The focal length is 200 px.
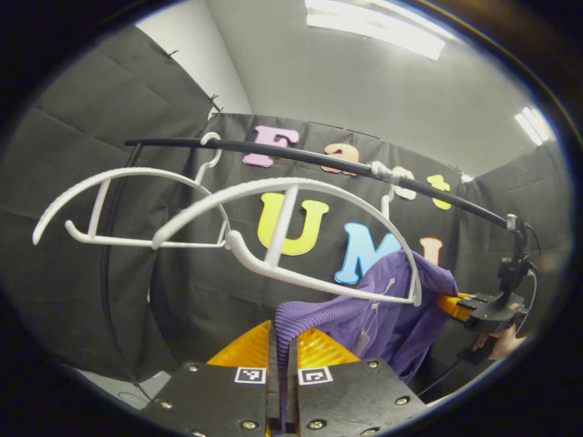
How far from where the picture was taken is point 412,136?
2127mm

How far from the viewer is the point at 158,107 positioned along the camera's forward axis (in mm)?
674

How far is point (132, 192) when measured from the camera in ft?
2.111

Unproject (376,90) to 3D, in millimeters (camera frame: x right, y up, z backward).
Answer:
(1013, 1651, -1575)

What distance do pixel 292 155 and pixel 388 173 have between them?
0.138 metres

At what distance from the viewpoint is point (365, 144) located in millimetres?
1021

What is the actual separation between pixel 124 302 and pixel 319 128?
1.493 metres

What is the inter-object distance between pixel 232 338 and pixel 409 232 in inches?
39.59

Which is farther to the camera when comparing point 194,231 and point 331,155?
point 331,155

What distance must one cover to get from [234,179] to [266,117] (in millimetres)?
547

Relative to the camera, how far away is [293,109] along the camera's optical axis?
7.678 feet

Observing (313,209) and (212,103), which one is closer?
(313,209)

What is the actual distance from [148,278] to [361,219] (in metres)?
1.096

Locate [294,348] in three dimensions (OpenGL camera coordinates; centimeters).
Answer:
(0.4, -8.2, -8.4)

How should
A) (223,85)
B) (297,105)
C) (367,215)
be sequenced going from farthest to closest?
(297,105)
(223,85)
(367,215)

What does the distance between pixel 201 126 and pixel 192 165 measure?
38.7 centimetres

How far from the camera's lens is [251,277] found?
0.750 m

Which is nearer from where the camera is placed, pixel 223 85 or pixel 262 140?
pixel 262 140

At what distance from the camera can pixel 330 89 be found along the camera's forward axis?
5.889 feet

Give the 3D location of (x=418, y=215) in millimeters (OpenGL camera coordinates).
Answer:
(663, 22, -851)

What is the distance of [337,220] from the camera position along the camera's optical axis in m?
0.907

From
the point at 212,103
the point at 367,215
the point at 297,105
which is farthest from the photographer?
the point at 297,105

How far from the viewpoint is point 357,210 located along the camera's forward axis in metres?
0.918
